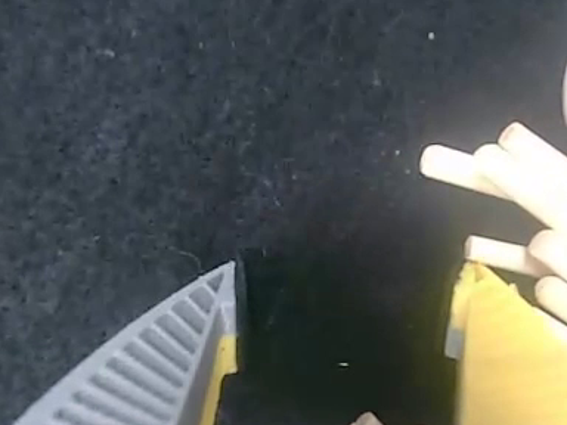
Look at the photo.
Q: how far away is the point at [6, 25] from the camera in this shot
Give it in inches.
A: 4.4 inches.
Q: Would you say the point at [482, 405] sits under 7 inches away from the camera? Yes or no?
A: Yes.
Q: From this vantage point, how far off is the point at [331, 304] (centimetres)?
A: 12.5 centimetres.
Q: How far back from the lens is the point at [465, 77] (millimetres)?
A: 114 millimetres.
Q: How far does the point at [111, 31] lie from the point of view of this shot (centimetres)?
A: 11.2 centimetres.
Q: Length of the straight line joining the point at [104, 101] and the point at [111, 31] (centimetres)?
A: 1.2 centimetres.
